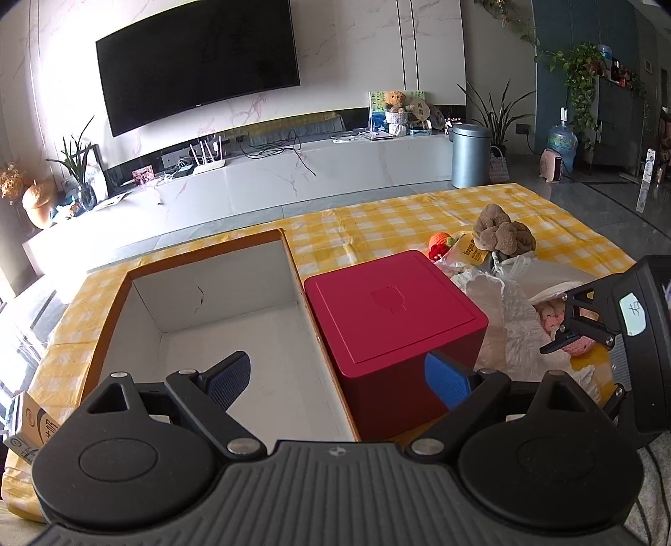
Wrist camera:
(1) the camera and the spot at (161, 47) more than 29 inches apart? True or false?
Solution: true
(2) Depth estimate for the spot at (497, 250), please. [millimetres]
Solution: 425 millimetres
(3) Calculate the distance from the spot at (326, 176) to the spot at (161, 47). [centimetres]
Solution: 130.6 centimetres
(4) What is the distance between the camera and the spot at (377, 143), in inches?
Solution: 67.7 inches
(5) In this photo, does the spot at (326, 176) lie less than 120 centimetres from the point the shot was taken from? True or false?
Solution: false
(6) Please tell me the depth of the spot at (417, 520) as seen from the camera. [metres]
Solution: 0.040 metres
